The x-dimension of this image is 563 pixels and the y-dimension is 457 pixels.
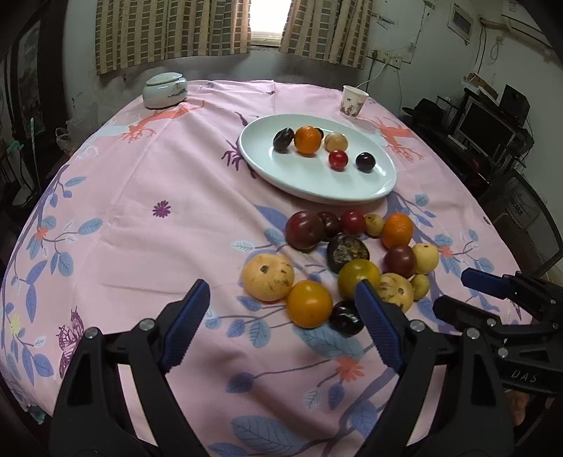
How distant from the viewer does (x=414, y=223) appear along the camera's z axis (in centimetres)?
28.2

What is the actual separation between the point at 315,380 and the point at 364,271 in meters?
0.10

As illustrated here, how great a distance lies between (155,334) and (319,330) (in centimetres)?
14.1

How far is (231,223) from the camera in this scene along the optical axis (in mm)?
238

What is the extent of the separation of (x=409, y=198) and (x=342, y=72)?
109.8cm

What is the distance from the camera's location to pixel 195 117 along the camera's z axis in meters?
0.40

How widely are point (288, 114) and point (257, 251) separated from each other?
0.985ft

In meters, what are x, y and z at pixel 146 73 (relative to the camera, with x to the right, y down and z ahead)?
(-0.778, -0.861, 0.837)

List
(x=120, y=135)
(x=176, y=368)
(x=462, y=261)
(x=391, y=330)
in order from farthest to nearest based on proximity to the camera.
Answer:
(x=120, y=135)
(x=462, y=261)
(x=176, y=368)
(x=391, y=330)

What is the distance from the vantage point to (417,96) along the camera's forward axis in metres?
1.09

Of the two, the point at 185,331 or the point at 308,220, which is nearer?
the point at 185,331

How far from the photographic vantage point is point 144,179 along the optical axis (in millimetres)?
268

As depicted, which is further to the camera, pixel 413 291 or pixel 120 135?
pixel 120 135

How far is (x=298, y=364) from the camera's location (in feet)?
0.48

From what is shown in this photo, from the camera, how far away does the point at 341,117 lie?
19.98 inches

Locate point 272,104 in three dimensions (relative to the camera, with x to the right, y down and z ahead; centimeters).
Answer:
(-2.4, -31.6, 51.4)

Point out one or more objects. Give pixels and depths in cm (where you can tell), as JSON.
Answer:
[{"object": "paper cup", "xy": [353, 100], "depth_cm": 47.7}, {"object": "computer monitor", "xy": [484, 128]}, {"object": "bright window", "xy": [269, 15]}, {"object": "lidded ceramic jar", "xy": [165, 89], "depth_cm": 43.0}, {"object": "round desk", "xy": [147, 183], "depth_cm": 26.4}, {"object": "socket", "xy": [387, 59], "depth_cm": 92.9}]

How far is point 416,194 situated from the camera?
1.062ft
